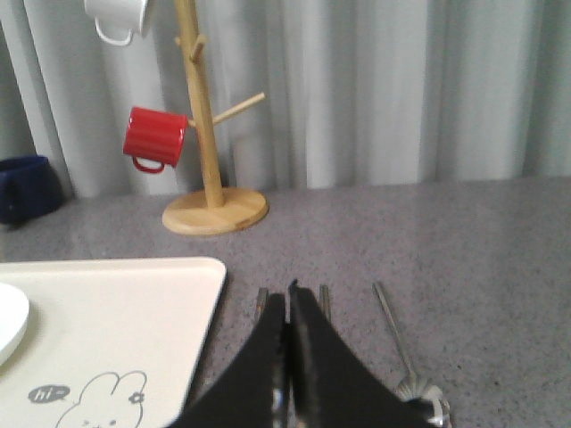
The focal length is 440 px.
If the gripper closed right now aiming at the spoon located at (x=415, y=390), on which side of the gripper, from the camera's view, would the spoon located at (x=415, y=390) be left behind, left or right?
=> Right.
Moving sideways, through which edge could the spoon located at (x=415, y=390) leave the frame only after the longer trip: left or right?
=> Left.
